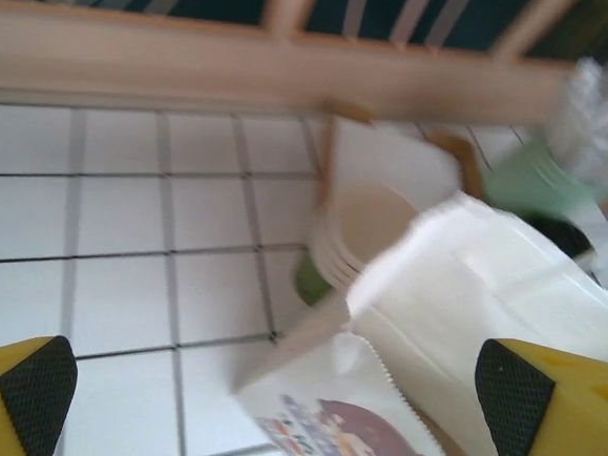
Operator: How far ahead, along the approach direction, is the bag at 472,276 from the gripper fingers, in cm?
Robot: ~13.8 cm
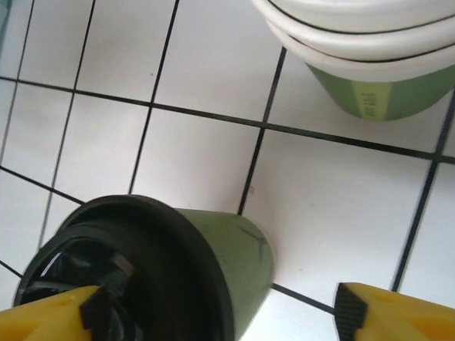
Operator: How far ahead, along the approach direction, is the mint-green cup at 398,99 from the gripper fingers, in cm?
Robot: ~5.4 cm
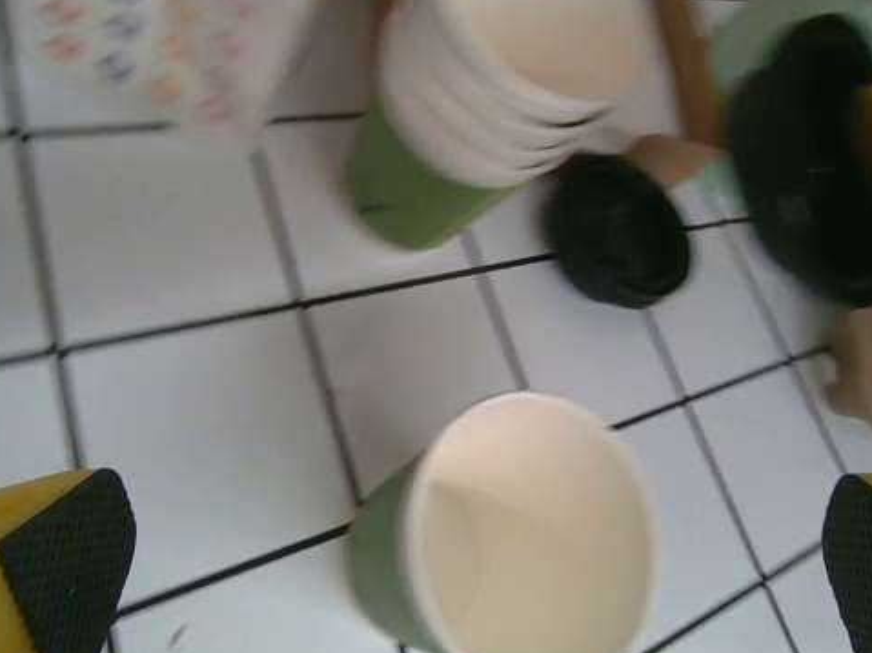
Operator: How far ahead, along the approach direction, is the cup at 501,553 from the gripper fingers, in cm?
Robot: ~14.5 cm
